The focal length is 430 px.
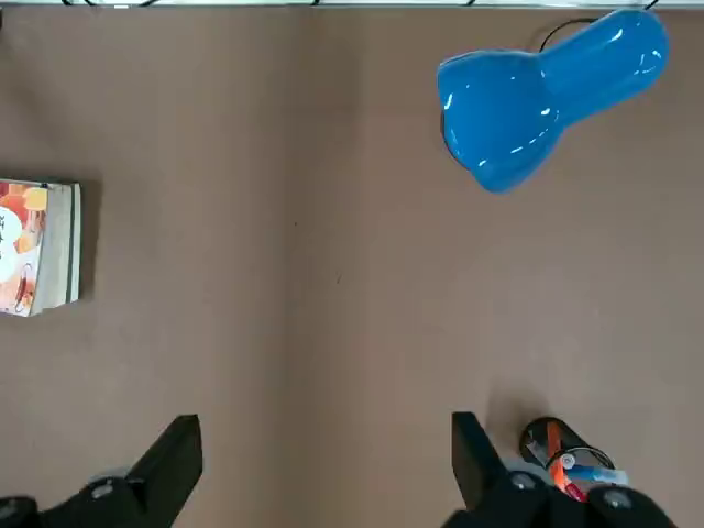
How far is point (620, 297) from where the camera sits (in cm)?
59.2

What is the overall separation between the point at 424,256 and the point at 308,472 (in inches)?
14.01

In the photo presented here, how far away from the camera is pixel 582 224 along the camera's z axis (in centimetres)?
58.8

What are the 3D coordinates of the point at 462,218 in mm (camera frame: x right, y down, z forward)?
(151, -66, 592)

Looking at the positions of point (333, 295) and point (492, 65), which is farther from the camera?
point (333, 295)

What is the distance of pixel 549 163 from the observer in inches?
23.02

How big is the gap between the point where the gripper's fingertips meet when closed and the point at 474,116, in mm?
231

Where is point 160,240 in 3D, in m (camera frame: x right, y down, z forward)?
(-0.276, -0.037, 0.606)

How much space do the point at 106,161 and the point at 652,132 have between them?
0.762m

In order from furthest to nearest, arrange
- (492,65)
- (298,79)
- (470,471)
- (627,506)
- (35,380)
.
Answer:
(35,380) > (298,79) > (492,65) > (470,471) > (627,506)

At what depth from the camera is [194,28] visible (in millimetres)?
587

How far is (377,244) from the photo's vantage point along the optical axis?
0.597 meters

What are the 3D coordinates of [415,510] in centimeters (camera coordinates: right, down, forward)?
(9.0, 35.9, 61.9)

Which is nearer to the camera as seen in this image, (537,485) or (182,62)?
(537,485)

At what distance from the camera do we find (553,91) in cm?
28.2

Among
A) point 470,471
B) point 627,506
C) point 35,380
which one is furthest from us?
point 35,380

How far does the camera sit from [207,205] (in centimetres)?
60.1

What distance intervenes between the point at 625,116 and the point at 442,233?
0.295 meters

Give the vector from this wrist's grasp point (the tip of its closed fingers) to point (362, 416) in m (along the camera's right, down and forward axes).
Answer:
(0.021, 0.162, 0.457)

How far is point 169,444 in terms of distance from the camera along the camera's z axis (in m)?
0.117

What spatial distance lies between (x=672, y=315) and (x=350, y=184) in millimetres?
487

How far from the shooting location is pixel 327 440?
0.616 meters

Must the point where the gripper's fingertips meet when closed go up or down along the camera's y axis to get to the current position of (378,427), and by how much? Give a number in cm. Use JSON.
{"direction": "down", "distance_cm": 17.8}

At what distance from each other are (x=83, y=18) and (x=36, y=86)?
11.6 centimetres

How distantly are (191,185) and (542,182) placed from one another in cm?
49.0

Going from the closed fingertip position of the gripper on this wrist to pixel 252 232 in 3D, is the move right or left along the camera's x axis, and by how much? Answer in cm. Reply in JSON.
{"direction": "left", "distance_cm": 13.4}

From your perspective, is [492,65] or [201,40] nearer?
[492,65]
